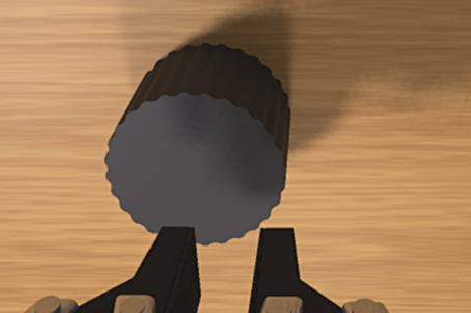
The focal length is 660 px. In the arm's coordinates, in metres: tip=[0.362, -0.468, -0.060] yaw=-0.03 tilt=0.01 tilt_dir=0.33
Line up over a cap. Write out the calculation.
Cap: pixel (202, 144)
Going straight down, the gripper lands at: (242, 192)
Gap right in the picture: about -0.009 m
Gap up in the picture: about 0.015 m
Picture right, in the arm's axes = (cos(yaw), sin(yaw)) = (cos(-0.03), sin(-0.03)) = (1.000, -0.030)
Picture up, in the arm's axes = (-sin(yaw), cos(yaw)) = (0.030, 1.000)
Move = gap right * picture right + gap up * picture up = -0.009 * (1.000, -0.030) + 0.015 * (0.030, 1.000) = (-0.009, 0.015) m
New position = tip + move = (0.362, -0.468) + (-0.009, 0.015) = (0.353, -0.453) m
Length of the move = sqrt((-0.009)^2 + 0.015^2) = 0.017 m
Lined up already (within 0.02 m)? 0.017 < 0.02, so yes
